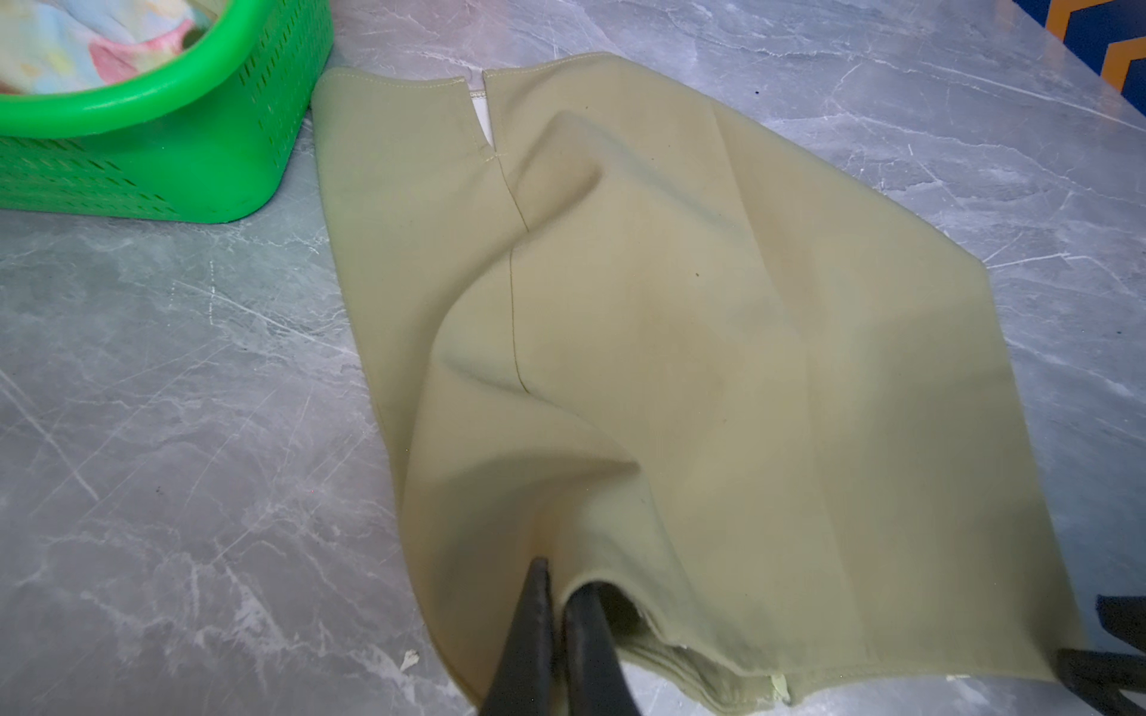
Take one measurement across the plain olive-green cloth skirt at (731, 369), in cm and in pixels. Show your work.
Real span ~ 37.0 cm
Opposite edges: (375, 408), (1003, 340)
Span in pixels = sqrt((1003 - 375)**2 + (408 - 340)**2) = 632 px
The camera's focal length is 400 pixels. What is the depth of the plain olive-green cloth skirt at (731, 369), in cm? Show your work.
Distance from the camera = focal length * real span / span in pixels = 400 * 37.0 / 632 = 23.4 cm
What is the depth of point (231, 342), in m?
0.216
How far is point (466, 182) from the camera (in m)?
0.266
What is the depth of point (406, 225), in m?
0.250
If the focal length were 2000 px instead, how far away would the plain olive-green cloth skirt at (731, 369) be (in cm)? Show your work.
Distance from the camera = focal length * real span / span in pixels = 2000 * 37.0 / 632 = 117.1 cm
